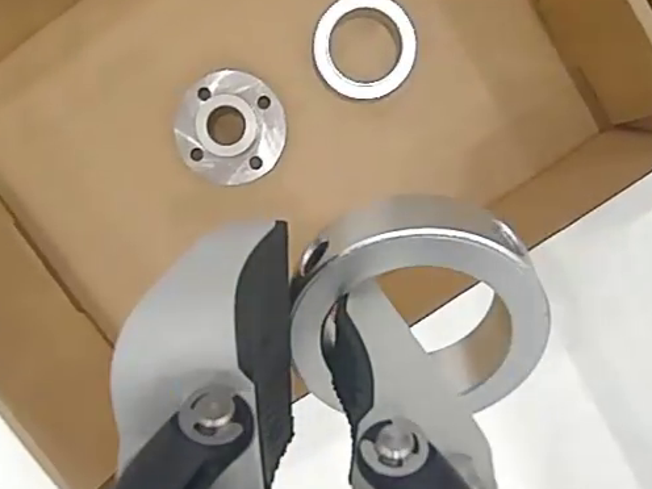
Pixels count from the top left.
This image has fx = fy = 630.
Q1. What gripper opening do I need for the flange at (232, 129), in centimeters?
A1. Close to 5.7 cm.

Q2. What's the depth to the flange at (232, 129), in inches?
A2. Estimated at 12.5 in.

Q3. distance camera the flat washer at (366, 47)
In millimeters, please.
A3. Depth: 312 mm.

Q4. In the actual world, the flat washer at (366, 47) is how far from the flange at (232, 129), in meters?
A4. About 0.078 m.

